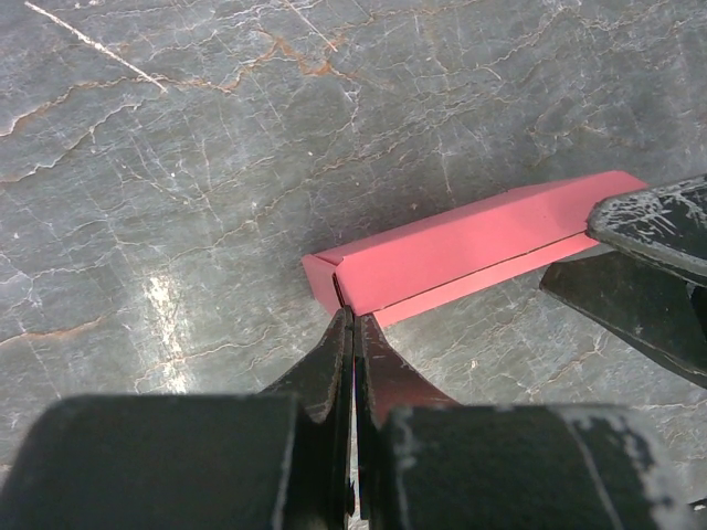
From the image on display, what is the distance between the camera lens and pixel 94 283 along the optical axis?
0.204 m

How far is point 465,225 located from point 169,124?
0.500 feet

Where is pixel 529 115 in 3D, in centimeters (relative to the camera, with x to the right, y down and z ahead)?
(10.0, -8.9, 25.5)

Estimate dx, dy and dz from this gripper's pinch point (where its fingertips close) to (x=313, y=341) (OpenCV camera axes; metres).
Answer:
(-0.022, 0.020, 0.079)

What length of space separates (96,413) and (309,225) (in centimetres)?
19.7

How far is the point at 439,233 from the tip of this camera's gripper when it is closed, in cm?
4.4

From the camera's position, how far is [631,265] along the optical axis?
0.613 ft

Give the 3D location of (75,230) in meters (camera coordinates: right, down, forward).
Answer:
(-0.134, -0.017, 0.202)

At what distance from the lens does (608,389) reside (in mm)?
270

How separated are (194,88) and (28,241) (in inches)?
4.16

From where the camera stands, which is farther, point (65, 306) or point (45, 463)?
point (65, 306)

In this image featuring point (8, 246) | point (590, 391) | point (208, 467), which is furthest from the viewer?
point (590, 391)

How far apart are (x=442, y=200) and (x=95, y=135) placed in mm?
178

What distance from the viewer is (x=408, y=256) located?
0.152m

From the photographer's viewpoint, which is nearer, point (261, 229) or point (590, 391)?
point (261, 229)

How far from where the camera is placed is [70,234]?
7.94 inches

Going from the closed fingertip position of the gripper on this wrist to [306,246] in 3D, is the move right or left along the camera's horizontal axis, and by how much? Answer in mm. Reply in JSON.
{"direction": "left", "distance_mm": 26}

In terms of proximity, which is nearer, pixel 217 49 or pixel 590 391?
pixel 217 49

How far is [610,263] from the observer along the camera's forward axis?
0.619ft

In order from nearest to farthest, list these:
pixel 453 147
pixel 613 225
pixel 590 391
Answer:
1. pixel 613 225
2. pixel 453 147
3. pixel 590 391

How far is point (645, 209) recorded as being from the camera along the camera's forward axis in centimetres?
12.6

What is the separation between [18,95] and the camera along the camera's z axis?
0.196 m

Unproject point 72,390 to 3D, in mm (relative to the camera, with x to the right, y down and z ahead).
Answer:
(-136, 59, 202)

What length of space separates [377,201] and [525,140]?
9.9cm

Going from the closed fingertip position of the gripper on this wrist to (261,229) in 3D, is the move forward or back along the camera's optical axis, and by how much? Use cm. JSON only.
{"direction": "forward", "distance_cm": 7.2}

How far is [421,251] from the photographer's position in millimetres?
153

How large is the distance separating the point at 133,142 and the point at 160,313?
83mm
